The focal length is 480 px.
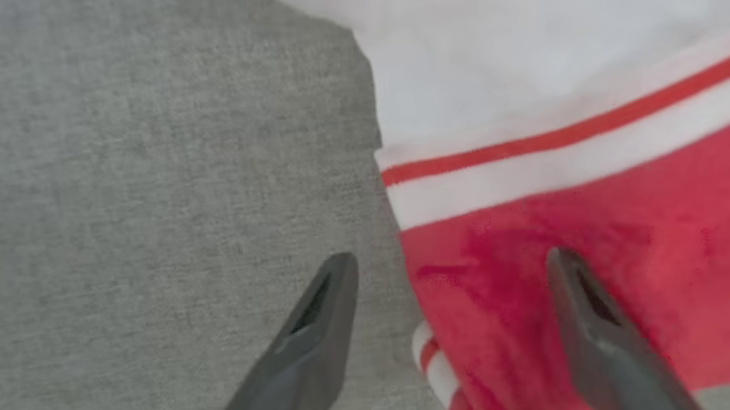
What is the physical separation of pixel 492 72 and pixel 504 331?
0.060 meters

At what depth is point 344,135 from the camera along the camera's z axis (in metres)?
0.118

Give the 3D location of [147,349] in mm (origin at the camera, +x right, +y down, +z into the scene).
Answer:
(-53, 36, 131)

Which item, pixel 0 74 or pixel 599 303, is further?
pixel 0 74

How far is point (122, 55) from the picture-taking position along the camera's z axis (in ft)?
0.406

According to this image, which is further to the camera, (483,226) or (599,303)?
(483,226)

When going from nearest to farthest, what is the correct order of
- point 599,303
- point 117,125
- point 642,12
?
1. point 599,303
2. point 642,12
3. point 117,125

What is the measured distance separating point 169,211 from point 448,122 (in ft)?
0.233

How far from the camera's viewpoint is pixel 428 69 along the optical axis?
110 millimetres

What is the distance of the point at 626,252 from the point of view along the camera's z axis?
0.102 meters

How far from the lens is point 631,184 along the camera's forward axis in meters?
0.102

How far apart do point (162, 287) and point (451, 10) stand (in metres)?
0.097

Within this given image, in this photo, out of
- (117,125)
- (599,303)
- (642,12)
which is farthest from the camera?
(117,125)

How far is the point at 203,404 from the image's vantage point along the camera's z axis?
0.130 metres

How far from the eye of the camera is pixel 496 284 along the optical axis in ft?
0.350

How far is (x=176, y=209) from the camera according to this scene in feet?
0.414

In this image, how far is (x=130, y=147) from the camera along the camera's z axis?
4.97 inches

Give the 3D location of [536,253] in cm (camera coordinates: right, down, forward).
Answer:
(3.9, 1.1, 10.6)

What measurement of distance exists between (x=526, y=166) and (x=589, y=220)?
0.76 inches

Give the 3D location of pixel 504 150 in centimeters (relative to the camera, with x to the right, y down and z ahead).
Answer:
(3.2, -1.3, 10.8)

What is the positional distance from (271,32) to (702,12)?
0.103 metres

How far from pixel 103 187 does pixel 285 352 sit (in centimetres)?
7.5
